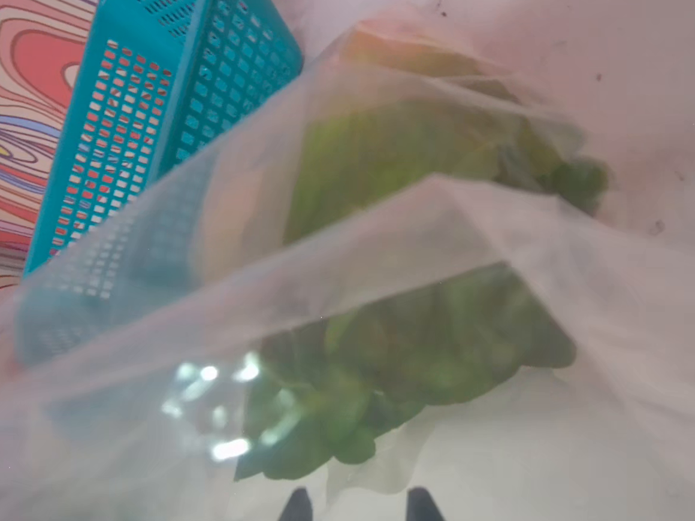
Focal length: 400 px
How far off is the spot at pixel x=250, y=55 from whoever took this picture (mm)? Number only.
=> 312
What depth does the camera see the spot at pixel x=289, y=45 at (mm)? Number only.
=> 347
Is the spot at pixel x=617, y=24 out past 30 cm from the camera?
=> no
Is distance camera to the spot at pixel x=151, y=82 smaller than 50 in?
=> yes
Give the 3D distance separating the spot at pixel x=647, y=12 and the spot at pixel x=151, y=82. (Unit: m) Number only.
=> 0.461
